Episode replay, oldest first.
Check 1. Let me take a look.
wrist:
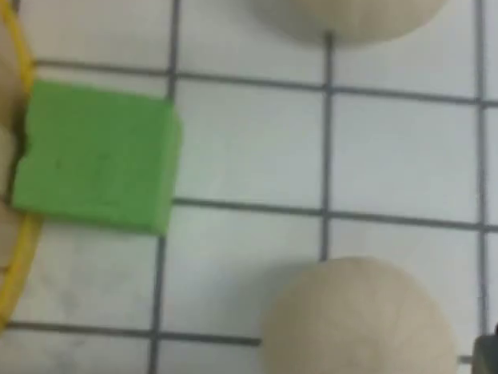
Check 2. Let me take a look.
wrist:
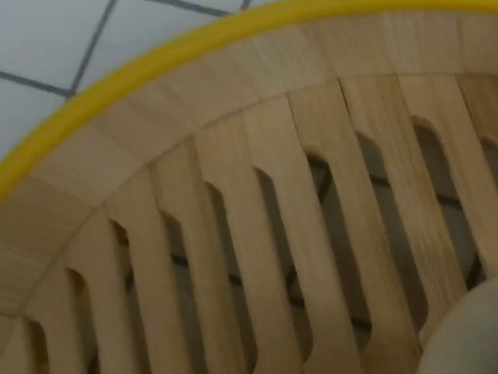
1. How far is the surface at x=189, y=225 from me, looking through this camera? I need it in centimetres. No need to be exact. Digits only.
20
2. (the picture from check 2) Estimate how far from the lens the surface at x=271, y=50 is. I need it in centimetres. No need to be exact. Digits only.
18
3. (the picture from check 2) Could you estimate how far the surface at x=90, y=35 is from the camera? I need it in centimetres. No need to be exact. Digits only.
26
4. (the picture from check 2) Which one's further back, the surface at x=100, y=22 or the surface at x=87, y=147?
surface at x=100, y=22
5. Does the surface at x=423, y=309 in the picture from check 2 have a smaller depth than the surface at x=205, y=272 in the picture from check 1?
yes
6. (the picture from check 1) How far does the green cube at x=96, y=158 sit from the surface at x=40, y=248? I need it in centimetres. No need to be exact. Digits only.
4
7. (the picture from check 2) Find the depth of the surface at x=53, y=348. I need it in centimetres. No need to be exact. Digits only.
20
